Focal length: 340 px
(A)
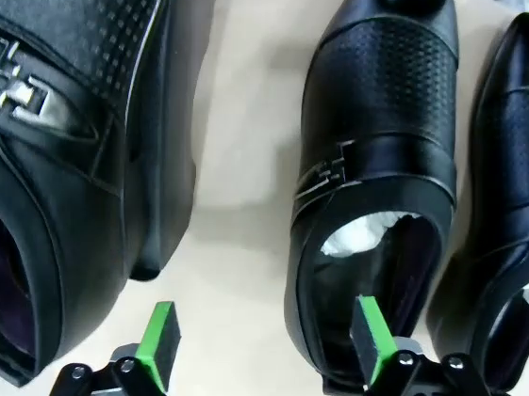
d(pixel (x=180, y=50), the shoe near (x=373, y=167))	104 mm
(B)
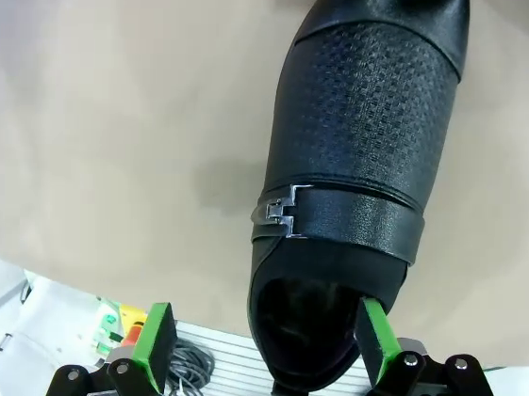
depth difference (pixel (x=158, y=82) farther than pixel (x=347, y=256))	65 mm
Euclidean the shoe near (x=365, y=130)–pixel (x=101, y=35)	175 mm
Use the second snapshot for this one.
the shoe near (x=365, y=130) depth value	136 mm
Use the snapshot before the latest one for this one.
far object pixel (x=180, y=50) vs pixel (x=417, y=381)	pixel (x=180, y=50)
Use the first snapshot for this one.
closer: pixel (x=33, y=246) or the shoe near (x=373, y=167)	pixel (x=33, y=246)
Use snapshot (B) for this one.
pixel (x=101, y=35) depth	188 mm
